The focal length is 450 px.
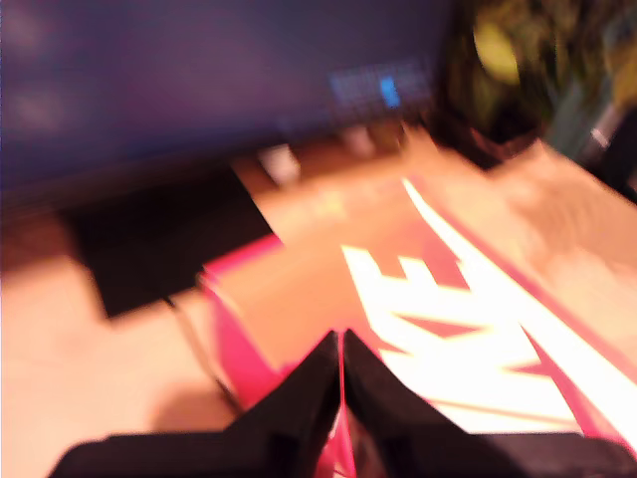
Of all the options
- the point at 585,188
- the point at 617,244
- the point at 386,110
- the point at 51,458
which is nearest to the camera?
the point at 51,458

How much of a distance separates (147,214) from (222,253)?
0.313 feet

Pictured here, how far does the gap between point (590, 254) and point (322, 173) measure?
0.343m

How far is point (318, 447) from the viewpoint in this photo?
3.51 inches

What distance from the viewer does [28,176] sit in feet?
1.000

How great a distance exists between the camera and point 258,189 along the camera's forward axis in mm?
544

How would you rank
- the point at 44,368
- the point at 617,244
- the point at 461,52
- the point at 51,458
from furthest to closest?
the point at 617,244 → the point at 461,52 → the point at 44,368 → the point at 51,458

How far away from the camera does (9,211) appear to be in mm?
312

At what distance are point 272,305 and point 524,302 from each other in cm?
19.1

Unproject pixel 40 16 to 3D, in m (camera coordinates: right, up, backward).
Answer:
(-0.162, 0.130, -0.251)

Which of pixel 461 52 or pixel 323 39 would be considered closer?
pixel 323 39

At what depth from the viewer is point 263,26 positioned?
0.323m

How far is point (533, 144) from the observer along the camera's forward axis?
0.653 m

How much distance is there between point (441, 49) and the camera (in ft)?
1.409

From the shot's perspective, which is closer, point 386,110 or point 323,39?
point 323,39

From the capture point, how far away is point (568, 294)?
0.502m

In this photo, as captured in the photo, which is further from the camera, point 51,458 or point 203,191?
point 203,191

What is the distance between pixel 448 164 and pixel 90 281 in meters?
0.467

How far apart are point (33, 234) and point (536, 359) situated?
47.2 cm

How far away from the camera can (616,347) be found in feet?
1.519

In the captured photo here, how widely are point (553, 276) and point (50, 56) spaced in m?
0.512

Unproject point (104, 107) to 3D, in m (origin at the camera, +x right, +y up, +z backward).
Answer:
(-0.150, 0.094, -0.301)

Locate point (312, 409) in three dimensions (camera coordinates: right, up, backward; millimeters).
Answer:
(-3, -31, -87)
